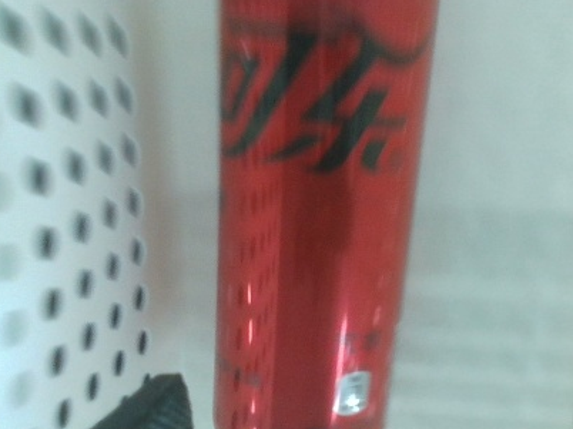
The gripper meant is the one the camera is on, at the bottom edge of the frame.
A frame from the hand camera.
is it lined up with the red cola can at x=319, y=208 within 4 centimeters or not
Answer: yes
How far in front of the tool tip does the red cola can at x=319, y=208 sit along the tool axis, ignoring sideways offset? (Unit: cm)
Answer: Only counting the approach direction, the red cola can at x=319, y=208 is forward of the fingertip plane by 5.5 centimeters.
